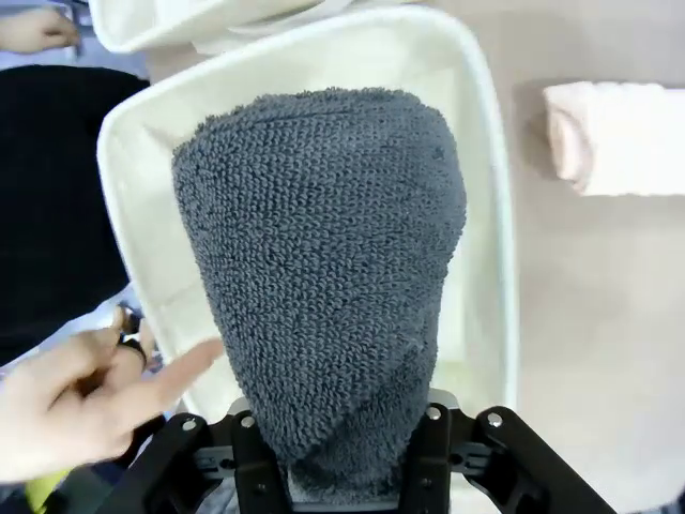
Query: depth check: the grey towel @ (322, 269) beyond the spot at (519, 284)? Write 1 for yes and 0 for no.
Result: 0
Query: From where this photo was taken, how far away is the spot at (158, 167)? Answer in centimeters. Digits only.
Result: 24.2
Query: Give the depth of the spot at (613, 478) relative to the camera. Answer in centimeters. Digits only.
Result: 34.3
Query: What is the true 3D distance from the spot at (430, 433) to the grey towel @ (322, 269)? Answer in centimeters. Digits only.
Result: 5.6
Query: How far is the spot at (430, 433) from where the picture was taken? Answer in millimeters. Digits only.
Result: 98
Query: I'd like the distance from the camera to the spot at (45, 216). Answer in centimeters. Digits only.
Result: 34.3
